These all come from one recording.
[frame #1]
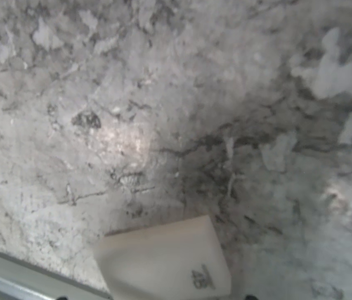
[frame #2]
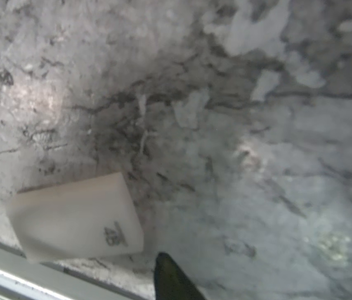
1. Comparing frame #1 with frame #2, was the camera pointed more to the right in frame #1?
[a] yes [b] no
[b]
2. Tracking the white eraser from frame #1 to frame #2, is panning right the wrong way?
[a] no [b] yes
[b]
